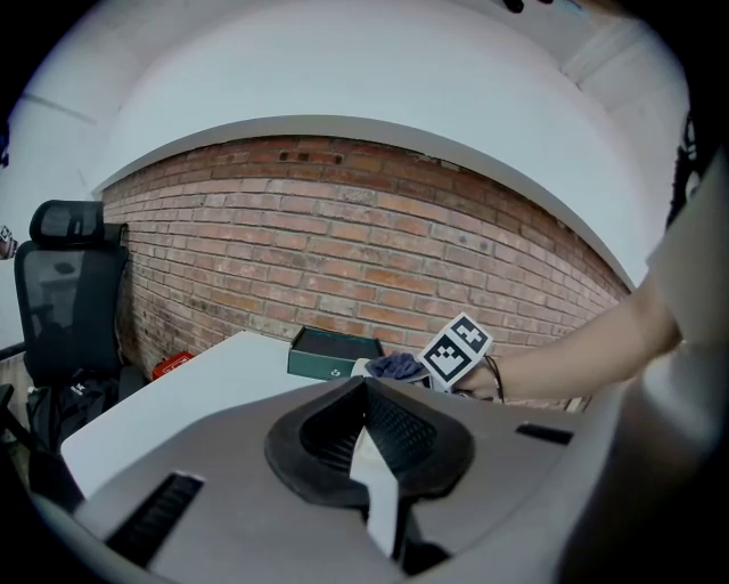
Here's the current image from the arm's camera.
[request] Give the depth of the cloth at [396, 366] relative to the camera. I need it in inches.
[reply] roughly 12.4 in
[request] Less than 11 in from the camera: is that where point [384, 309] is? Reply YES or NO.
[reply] NO
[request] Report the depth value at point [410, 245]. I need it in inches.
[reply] roughly 20.4 in
